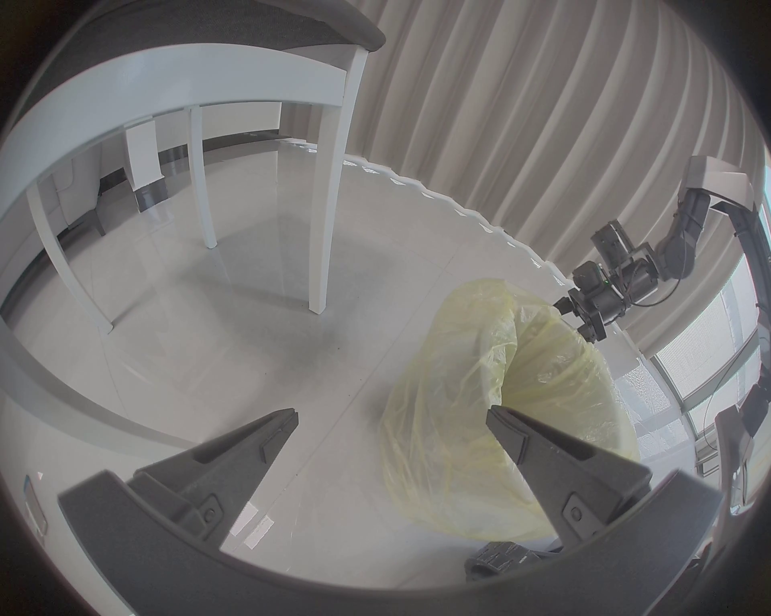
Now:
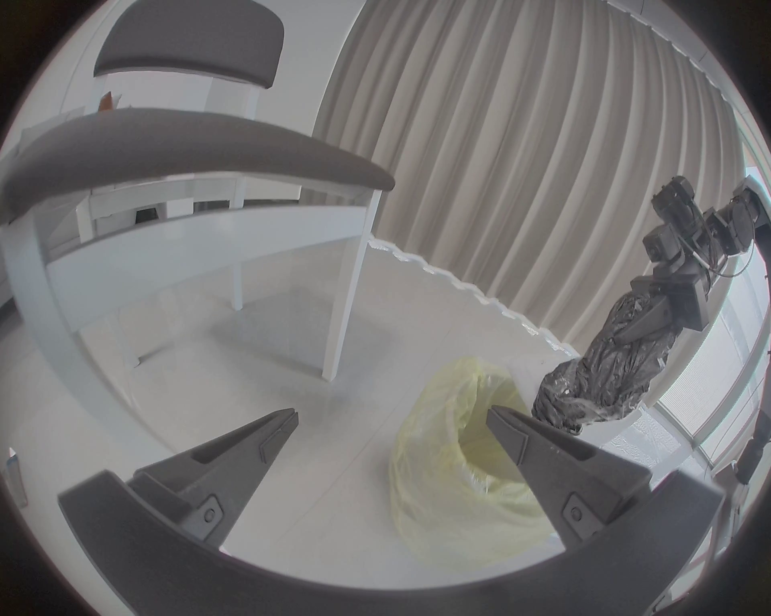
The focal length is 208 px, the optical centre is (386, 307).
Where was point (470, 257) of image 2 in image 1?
[475, 180]
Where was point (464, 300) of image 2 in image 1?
[467, 226]
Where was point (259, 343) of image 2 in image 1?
[236, 280]
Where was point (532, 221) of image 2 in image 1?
[545, 146]
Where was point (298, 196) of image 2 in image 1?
[277, 124]
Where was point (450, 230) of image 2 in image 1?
[452, 150]
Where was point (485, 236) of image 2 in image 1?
[492, 158]
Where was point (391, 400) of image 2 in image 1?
[390, 333]
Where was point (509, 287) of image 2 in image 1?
[515, 216]
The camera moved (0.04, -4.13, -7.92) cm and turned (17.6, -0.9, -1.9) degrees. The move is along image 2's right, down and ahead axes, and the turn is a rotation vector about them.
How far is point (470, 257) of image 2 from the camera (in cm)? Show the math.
Match in image 1: (475, 180)
Lens distortion: too large to triangulate
Depth: about 122.5 cm
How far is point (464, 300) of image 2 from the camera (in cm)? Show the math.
Match in image 1: (467, 226)
Lens distortion: small
With the camera's turn undone = (467, 226) rotated by (-17.6, 0.9, 1.9) degrees = (467, 296)
Shift in y = 296 - 300 = -4 px, too small to triangulate
Depth: about 109.3 cm
